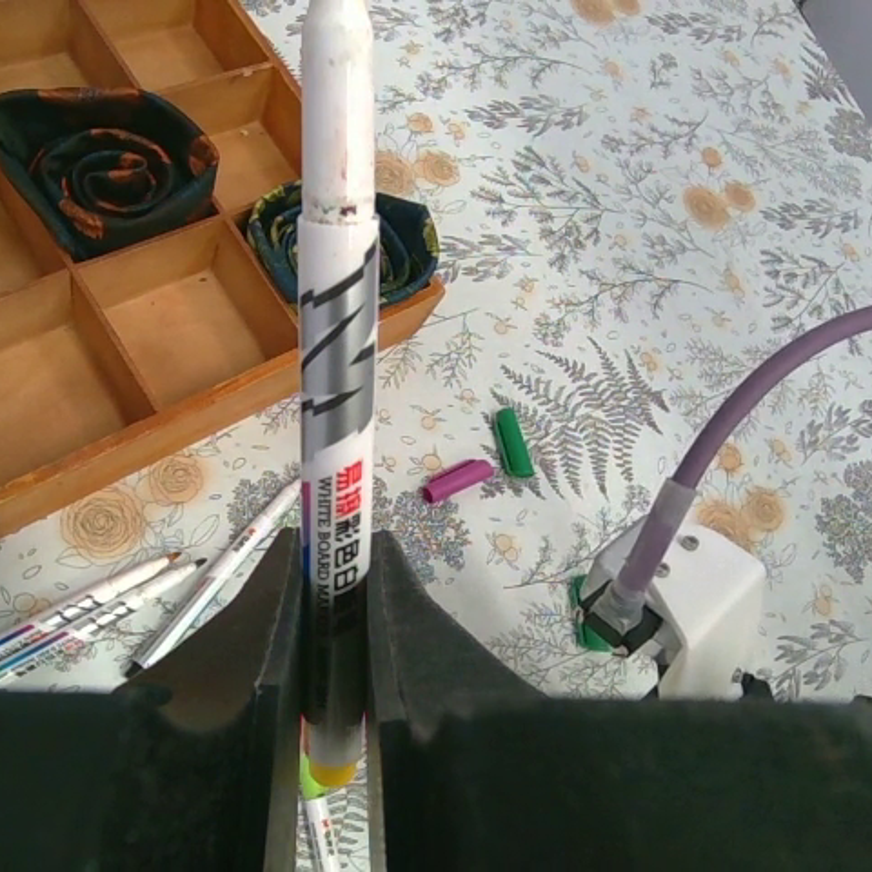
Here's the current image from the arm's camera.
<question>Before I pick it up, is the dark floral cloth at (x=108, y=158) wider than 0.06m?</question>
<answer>yes</answer>
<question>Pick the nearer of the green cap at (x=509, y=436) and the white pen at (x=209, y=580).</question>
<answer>white pen</answer>
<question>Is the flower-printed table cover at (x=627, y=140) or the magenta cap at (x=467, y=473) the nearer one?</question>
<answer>magenta cap</answer>
